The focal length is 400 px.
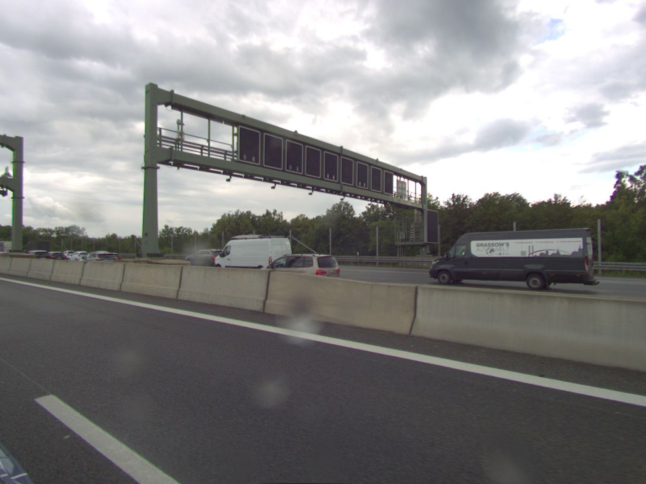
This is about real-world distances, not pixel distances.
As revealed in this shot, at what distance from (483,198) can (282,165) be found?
52164 millimetres

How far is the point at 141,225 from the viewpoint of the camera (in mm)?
17039

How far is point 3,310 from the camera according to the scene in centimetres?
927

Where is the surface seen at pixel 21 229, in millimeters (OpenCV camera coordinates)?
(-22733, -938, 29384)

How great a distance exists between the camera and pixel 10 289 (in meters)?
14.2

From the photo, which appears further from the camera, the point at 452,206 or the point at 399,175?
the point at 452,206

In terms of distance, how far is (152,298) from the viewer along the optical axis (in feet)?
37.4

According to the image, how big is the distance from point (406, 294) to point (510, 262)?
13884 millimetres

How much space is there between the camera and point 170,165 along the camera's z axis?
19.4 meters

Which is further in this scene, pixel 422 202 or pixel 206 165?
pixel 422 202

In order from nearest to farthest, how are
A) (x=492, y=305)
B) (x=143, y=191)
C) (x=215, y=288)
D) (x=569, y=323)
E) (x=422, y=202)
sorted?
1. (x=569, y=323)
2. (x=492, y=305)
3. (x=215, y=288)
4. (x=143, y=191)
5. (x=422, y=202)

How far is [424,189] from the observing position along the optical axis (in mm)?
38343

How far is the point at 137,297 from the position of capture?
11747 mm

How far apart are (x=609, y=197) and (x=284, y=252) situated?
59.9 metres

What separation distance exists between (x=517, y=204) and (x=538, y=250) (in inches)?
2484

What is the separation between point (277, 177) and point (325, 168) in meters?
4.81

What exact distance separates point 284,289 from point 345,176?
2053 centimetres

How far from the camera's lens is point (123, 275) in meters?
13.1

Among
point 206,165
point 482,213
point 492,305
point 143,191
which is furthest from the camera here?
point 482,213

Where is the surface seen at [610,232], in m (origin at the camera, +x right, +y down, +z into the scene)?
(38.22, -1.25, 55.42)

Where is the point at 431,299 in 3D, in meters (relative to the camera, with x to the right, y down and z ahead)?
(1.74, 0.90, 6.59)

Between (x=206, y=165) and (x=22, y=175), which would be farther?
(x=22, y=175)

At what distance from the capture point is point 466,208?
225 ft
